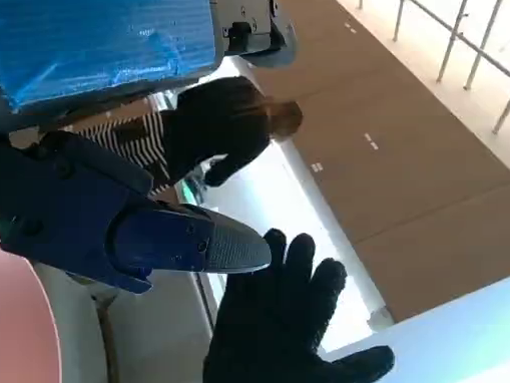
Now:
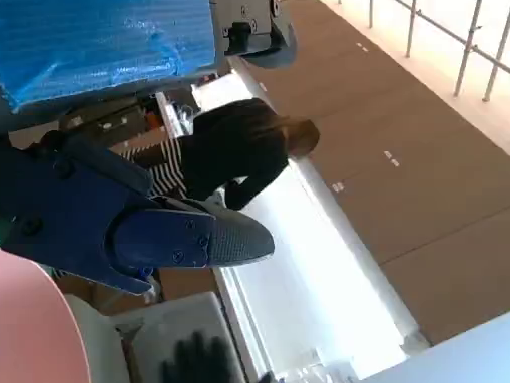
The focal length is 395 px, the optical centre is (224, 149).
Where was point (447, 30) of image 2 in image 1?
[435, 16]
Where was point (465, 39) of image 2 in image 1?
[452, 26]
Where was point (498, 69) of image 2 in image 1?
[481, 58]
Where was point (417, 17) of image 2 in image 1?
[407, 1]
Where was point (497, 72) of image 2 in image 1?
[480, 61]
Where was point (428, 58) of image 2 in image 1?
[414, 43]
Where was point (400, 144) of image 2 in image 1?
[380, 128]
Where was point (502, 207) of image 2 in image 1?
[473, 193]
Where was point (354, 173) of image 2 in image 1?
[334, 154]
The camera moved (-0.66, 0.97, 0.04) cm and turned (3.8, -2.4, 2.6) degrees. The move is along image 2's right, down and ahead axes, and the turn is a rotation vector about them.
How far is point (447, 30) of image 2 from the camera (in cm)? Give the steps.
Same point in image 1: (435, 16)
Lens distortion: small
With the camera's turn undone = (435, 16) rotated by (-3.8, 2.4, -2.6) degrees = (446, 32)
Disparity in y = 32 - 30 = 2 px, too small to triangulate
Depth: about 286.4 cm
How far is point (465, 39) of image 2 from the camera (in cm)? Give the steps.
Same point in image 1: (452, 26)
Lens distortion: small
With the camera's turn undone = (452, 26) rotated by (-3.8, 2.4, -2.6) degrees = (465, 41)
Disparity in y = 41 - 39 = 2 px, too small to triangulate
Depth: about 279.0 cm
